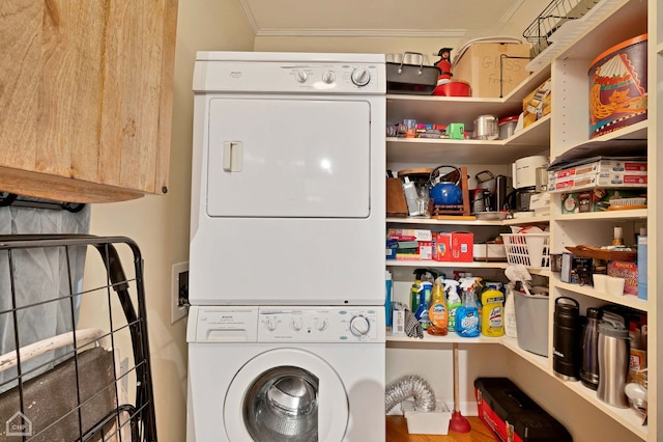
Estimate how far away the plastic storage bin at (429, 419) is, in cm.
171.1
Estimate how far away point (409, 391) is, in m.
1.853
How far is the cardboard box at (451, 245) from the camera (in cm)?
169.0
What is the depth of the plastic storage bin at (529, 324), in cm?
127.8
